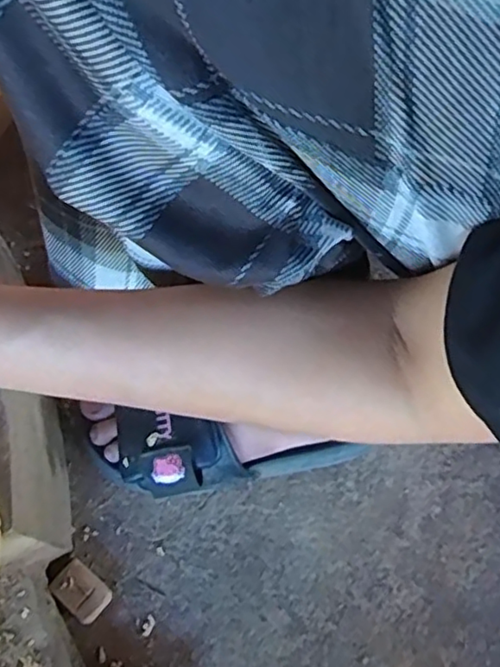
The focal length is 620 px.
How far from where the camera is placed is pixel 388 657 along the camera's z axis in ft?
1.662

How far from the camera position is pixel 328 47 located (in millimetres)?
172

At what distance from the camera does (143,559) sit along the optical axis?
20.41 inches

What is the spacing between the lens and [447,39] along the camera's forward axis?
173mm

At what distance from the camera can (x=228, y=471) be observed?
477mm

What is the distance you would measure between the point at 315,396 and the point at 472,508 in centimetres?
36.1

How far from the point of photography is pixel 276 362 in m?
0.259

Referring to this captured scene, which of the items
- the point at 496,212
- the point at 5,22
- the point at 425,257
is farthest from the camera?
the point at 425,257

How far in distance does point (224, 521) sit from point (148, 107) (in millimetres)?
411

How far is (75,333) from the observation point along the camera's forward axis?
25.6 cm

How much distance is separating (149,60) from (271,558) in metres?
0.439

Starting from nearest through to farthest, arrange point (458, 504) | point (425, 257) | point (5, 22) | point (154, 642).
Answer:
point (5, 22)
point (425, 257)
point (154, 642)
point (458, 504)

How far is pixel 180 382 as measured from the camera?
0.261m

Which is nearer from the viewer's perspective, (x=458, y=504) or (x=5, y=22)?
(x=5, y=22)

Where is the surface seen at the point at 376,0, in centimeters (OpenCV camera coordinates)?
(3.4, -8.9, 16.3)

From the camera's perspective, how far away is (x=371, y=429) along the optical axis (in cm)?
25.7

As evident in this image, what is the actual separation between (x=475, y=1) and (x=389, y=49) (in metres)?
0.026

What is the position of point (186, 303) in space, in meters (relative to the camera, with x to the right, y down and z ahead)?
(-0.027, -0.013, 0.266)

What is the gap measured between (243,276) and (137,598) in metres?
0.376

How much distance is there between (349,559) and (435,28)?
452 mm

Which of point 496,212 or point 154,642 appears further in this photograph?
point 154,642

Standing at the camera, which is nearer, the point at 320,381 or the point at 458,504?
the point at 320,381

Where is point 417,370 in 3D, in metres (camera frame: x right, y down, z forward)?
(0.065, 0.014, 0.243)
